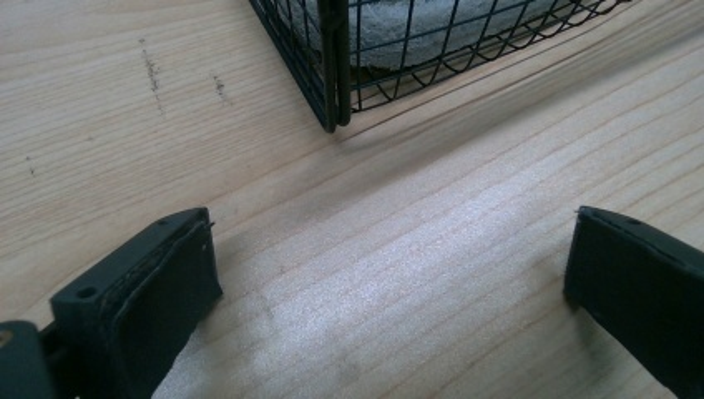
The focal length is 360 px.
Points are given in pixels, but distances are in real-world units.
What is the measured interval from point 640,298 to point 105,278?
0.095 meters

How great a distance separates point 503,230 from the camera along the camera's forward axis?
0.341 ft

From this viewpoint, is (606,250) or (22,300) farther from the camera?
(22,300)

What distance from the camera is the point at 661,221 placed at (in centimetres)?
10.5

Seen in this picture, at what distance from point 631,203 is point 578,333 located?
4.5 centimetres

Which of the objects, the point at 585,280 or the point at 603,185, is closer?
the point at 585,280

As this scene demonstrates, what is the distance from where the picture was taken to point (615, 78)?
129 millimetres

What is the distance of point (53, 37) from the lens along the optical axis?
141mm

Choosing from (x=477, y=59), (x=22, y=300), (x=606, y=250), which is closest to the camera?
(x=606, y=250)

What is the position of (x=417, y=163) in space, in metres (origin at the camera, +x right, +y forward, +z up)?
(0.021, 0.114, 0.011)

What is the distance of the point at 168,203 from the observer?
0.357ft

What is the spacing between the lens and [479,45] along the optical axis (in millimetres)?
123

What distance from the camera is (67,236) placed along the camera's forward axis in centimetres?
10.4

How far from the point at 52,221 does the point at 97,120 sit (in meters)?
0.038

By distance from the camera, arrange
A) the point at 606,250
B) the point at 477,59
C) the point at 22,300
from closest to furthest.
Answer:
the point at 606,250
the point at 22,300
the point at 477,59

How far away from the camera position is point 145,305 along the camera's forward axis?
0.198ft

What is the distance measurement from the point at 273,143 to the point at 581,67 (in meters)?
0.116

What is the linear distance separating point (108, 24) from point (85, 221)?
89 mm

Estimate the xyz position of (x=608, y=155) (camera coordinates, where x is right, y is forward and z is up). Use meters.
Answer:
(0.082, 0.115, 0.014)

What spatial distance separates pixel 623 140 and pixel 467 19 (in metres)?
0.065

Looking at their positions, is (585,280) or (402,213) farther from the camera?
(402,213)

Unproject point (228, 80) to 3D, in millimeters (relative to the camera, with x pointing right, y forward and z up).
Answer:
(-45, 131, 43)

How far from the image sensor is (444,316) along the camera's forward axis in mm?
94
